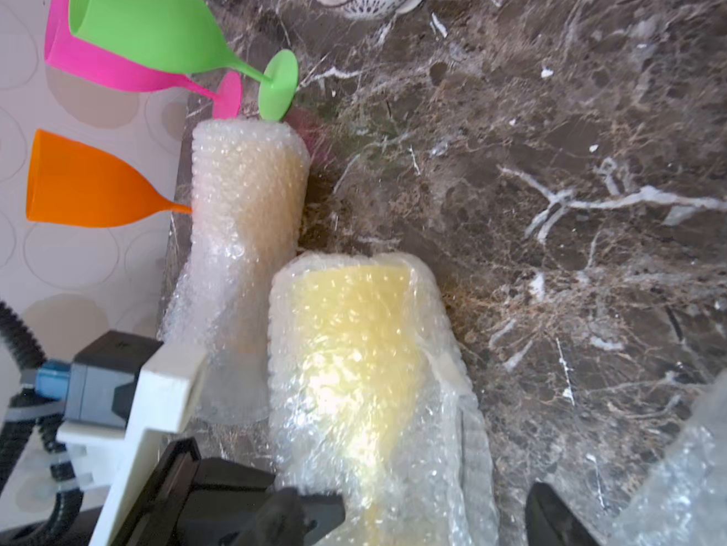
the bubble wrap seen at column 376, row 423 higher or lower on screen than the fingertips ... Higher
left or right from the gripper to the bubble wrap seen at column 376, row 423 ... Left
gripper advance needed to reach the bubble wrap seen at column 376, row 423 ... 4 in
